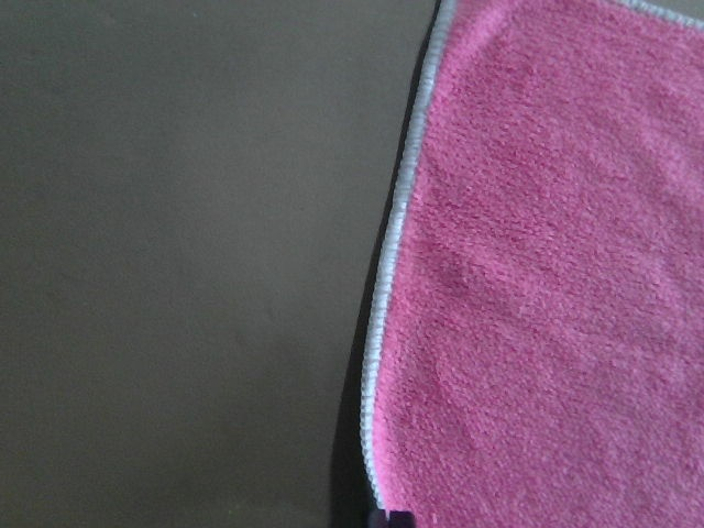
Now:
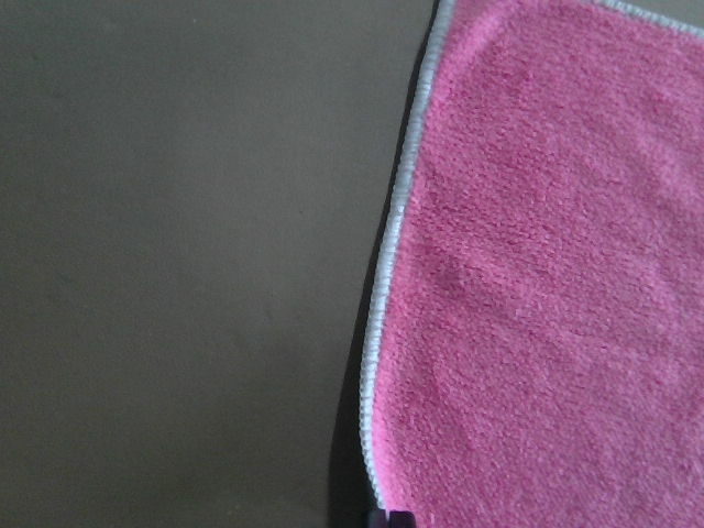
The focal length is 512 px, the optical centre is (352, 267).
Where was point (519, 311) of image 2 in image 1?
[523, 309]
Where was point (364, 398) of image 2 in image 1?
[366, 397]
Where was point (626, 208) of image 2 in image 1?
[631, 204]
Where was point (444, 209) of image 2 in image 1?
[447, 206]
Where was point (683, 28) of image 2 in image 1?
[689, 22]
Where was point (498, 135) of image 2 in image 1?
[502, 131]
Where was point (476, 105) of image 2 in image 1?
[480, 100]
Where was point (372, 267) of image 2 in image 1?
[374, 264]
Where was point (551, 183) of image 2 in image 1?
[555, 179]
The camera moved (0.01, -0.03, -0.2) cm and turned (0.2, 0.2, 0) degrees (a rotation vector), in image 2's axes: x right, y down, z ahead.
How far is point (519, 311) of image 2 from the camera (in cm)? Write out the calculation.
In image 1: (523, 309)
Lens distortion: small
With the camera's turn undone = (523, 309) rotated by (-0.2, -0.2, 0) degrees = (521, 311)
Parallax in x = 521 - 519 = 2 px, too small to triangulate
Depth by eye ≈ 18.7 cm
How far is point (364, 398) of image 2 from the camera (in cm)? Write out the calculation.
In image 1: (366, 397)
Lens distortion: small
With the camera's turn undone = (366, 397) rotated by (-0.2, -0.2, 0) degrees = (364, 399)
Parallax in y = 399 - 398 = 1 px, too small to triangulate
Depth by eye ≈ 17.7 cm
